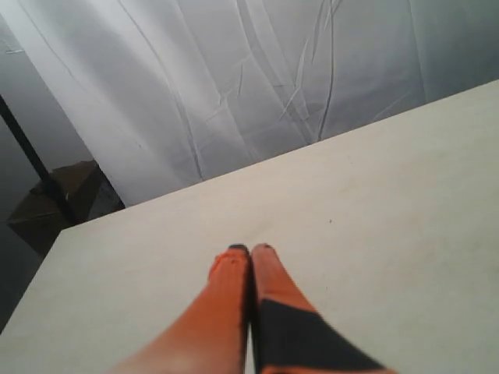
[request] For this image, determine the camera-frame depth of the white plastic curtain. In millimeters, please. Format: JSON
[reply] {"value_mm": 791}
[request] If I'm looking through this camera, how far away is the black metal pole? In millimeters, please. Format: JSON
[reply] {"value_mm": 838}
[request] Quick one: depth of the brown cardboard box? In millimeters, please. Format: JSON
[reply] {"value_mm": 867}
